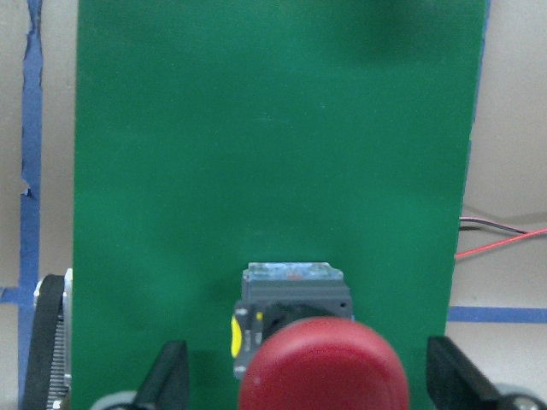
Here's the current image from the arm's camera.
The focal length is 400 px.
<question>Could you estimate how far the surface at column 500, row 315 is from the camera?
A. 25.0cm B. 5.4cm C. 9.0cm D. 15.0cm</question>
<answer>A</answer>
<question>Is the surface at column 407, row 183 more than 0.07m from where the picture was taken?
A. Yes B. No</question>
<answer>A</answer>
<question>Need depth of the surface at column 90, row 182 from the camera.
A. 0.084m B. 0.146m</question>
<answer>B</answer>
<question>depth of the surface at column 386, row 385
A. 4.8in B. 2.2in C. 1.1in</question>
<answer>A</answer>
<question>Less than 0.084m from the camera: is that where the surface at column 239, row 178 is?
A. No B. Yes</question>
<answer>A</answer>
